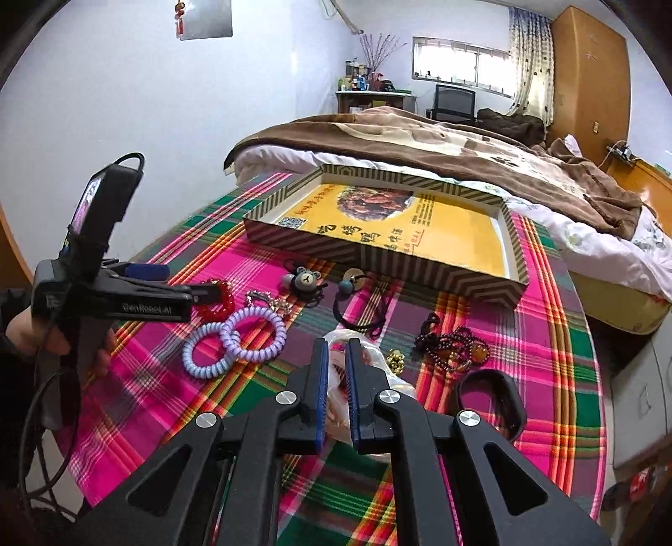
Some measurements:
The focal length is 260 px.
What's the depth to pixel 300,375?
It's about 3.8 in away.
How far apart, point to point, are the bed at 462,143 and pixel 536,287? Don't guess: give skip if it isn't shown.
~43.1 in
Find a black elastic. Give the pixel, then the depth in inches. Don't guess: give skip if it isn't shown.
361,315, 8.8 in
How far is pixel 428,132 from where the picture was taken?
It's 38.4 in away.
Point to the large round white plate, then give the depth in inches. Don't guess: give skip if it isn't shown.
skip
